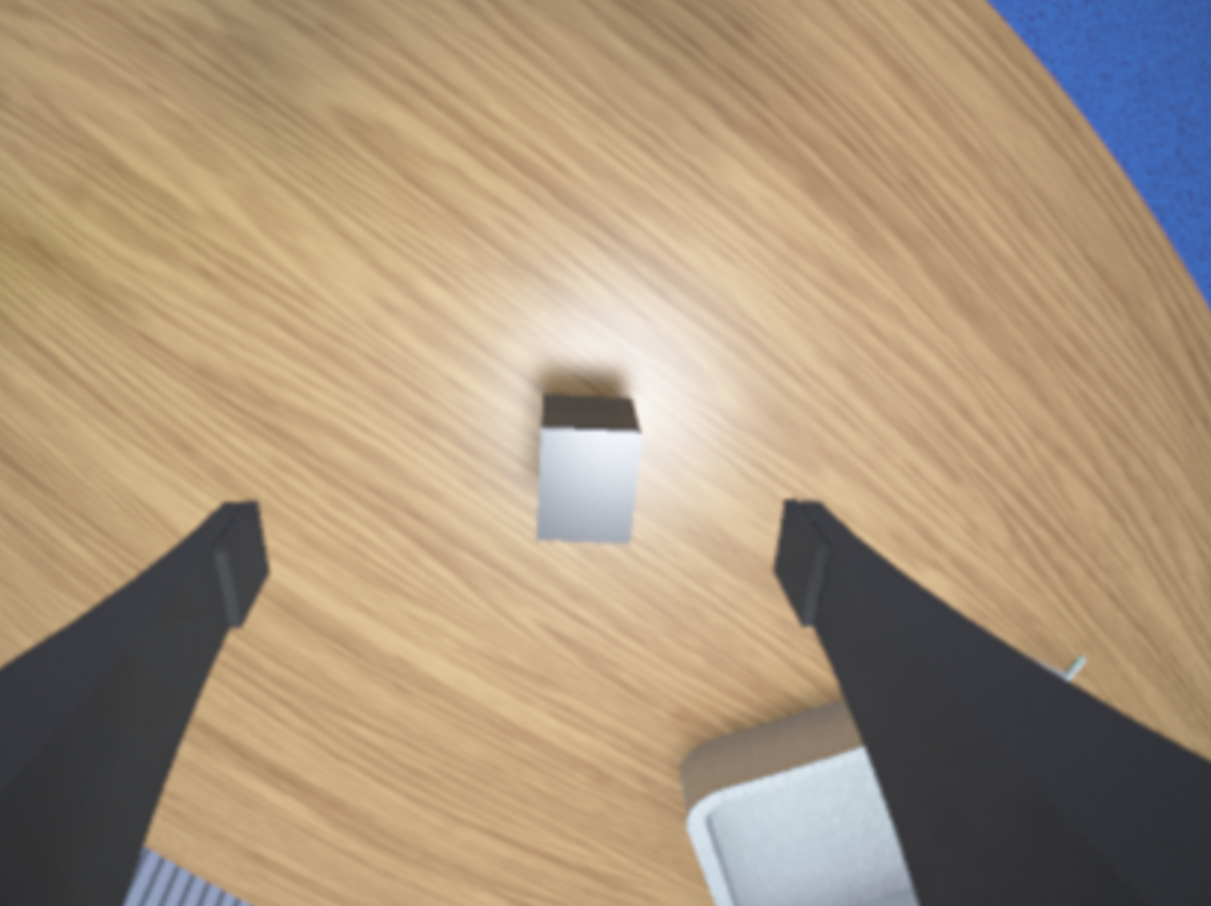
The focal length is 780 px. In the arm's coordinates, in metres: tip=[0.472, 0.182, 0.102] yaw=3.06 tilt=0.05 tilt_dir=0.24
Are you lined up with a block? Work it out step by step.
Block: pixel (587, 470)
Going straight down, the gripper lands at: (539, 324)
Gap right in the picture ≈ 0.015 m
Gap up in the picture ≈ -0.035 m
Picture right, in the arm's axes = (cos(yaw), sin(yaw)) = (cos(3.06), sin(3.06)) = (-0.997, 0.082)
Picture up, in the arm's axes = (-sin(yaw), cos(yaw)) = (-0.082, -0.997)
Move = gap right * picture right + gap up * picture up = 0.015 * (-0.997, 0.082) + (-0.035) * (-0.082, -0.997) = (-0.012, 0.036) m
New position = tip + move = (0.472, 0.182) + (-0.012, 0.036) = (0.460, 0.218) m
Distance to move = sqrt((-0.012)^2 + 0.036^2) = 0.038 m
Lined up (within 0.02 m)? 0.038 >= 0.02, so no
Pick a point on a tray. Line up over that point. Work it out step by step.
Tray: pixel (796, 842)
Going straight down, the gripper lands at: (539, 324)
Gap right in the picture ≈ 0.123 m
Gap up in the picture ≈ -0.242 m
Picture right, in the arm's axes = (cos(yaw), sin(yaw)) = (cos(3.06), sin(3.06)) = (-0.997, 0.082)
Picture up, in the arm's axes = (-sin(yaw), cos(yaw)) = (-0.082, -0.997)
Move = gap right * picture right + gap up * picture up = 0.123 * (-0.997, 0.082) + (-0.242) * (-0.082, -0.997) = (-0.103, 0.251) m
New position = tip + move = (0.472, 0.182) + (-0.103, 0.251) = (0.369, 0.433) m
Distance to move = sqrt((-0.103)^2 + 0.251^2) = 0.271 m
Already lined up (within 0.02 m)? 0.271 >= 0.02, so no
